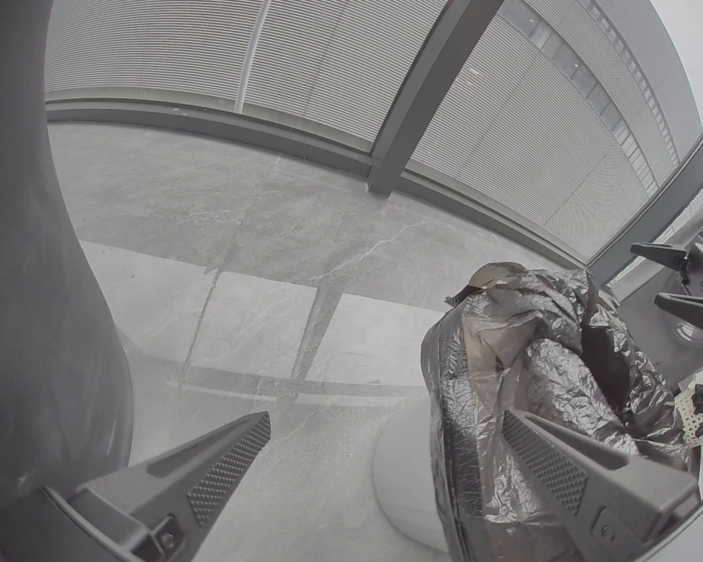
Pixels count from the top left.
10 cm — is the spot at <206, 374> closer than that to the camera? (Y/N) N
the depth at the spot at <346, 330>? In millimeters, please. 349
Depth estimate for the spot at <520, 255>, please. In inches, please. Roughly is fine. 31
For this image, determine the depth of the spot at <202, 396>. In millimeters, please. 226
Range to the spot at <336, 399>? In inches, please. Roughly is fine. 11
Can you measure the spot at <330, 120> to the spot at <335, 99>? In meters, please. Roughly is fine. 0.06
